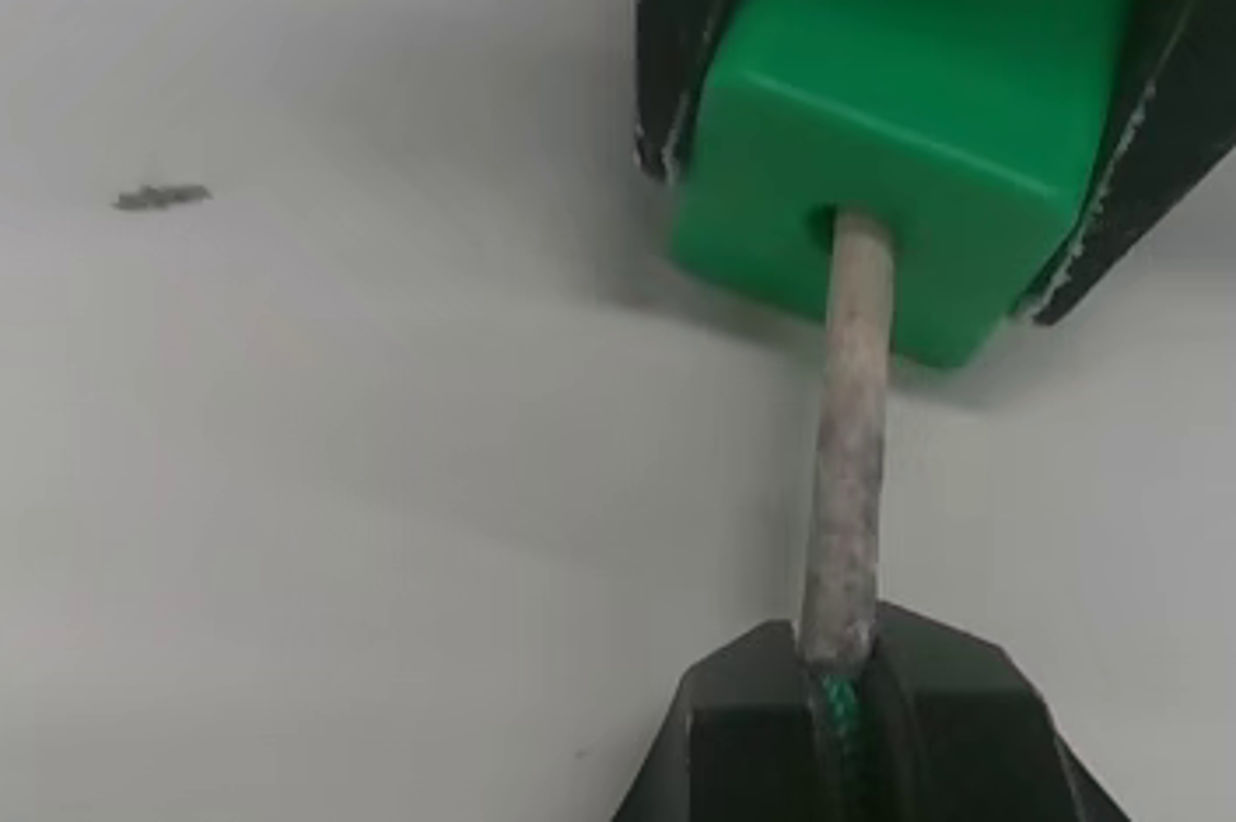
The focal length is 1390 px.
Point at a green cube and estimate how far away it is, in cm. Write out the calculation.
Pixel: (912, 64)
Edges: (732, 21), (1094, 163)
Size in pixels = √((1094 - 732)² + (163 - 21)²) = 389 px
True size ≈ 2.7 cm
Depth = focal length × true size / size in pixels = 1390 × 2.7 / 389 = 9.6 cm
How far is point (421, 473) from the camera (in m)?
0.11
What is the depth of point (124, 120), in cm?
12.2
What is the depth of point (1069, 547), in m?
0.11
